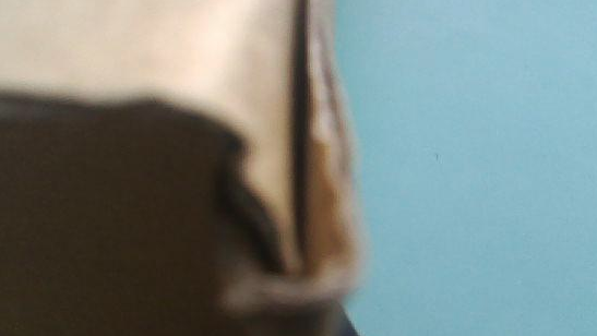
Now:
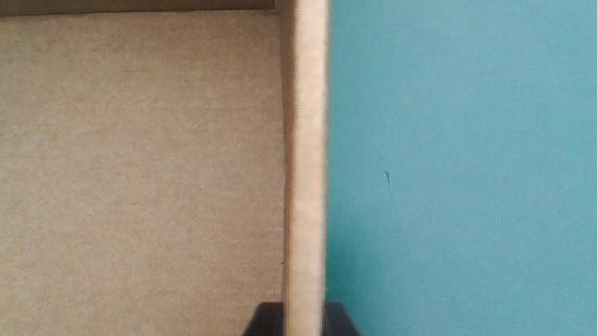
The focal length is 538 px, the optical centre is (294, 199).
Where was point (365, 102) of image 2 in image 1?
[393, 70]
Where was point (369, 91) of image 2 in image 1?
[397, 61]
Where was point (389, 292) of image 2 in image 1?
[439, 254]
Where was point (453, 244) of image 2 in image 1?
[508, 204]
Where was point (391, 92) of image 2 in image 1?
[421, 62]
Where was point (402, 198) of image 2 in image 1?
[444, 159]
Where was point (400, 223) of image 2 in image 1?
[444, 183]
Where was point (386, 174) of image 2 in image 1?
[424, 136]
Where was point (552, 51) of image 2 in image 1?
[583, 30]
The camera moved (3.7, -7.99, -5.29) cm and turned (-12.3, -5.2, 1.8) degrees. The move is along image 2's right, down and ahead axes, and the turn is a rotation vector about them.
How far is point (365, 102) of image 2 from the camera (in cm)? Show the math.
In image 1: (393, 70)
Lens distortion: small
Without the rotation = (393, 70) rotated by (12.3, 5.2, -1.8) degrees = (449, -70)
Shift in y = -70 - 102 = -172 px
Pixels from centre = -70 - 199 = -269 px
Depth = (focal length * move down - pixels from centre * move ahead) / shift = (538 * (-7.99) - (-269) * (-5.29)) / (-172) = (-4298.62 - 1423.01) / (-172) = -5721.63 / (-172) = 33.3 cm
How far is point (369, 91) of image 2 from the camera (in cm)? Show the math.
In image 1: (397, 61)
Lens distortion: small
Without the rotation = (397, 61) rotated by (12.3, 5.2, -1.8) degrees = (453, -81)
Shift in y = -81 - 91 = -172 px
Pixels from centre = -81 - 199 = -280 px
Depth = (focal length * move down - pixels from centre * move ahead) / shift = (538 * (-7.99) - (-280) * (-5.29)) / (-172) = (-4298.62 - 1481.2) / (-172) = -5779.82 / (-172) = 33.6 cm
